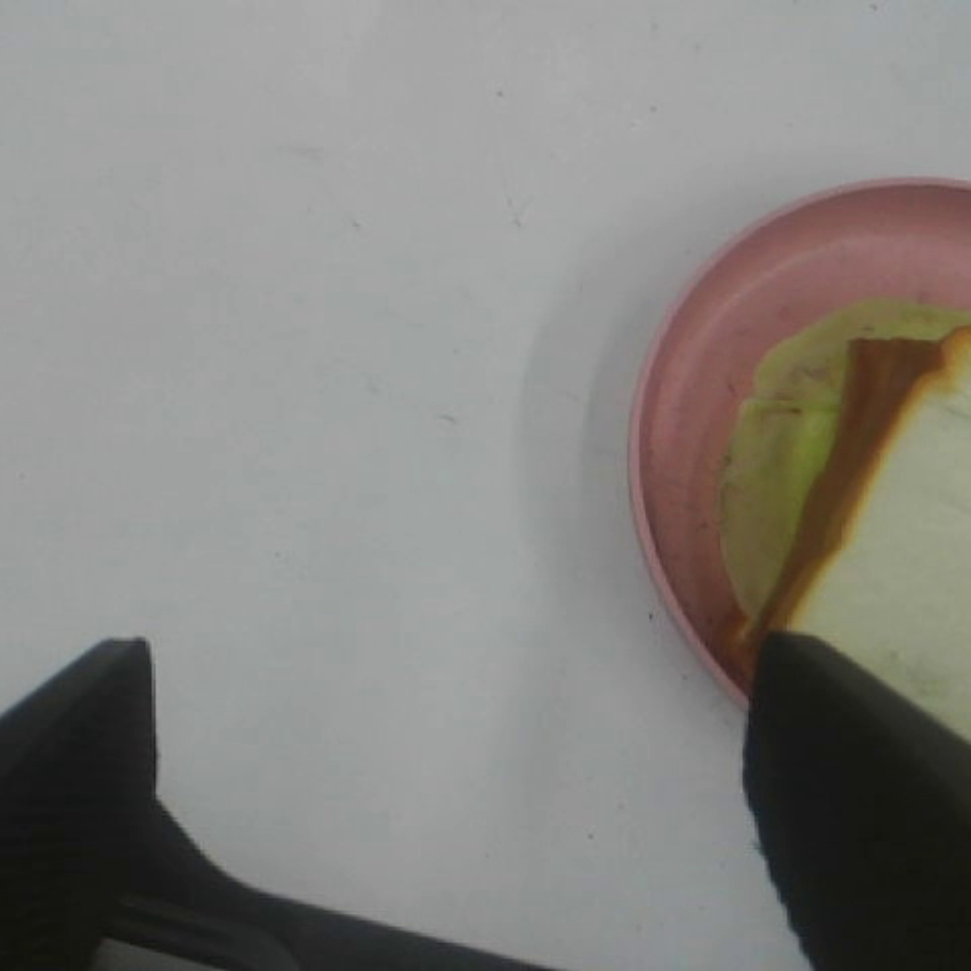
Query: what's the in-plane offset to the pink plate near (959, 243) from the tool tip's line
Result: Right by 18 centimetres, up by 1 centimetre.
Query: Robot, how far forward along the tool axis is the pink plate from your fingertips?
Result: About 26 centimetres.
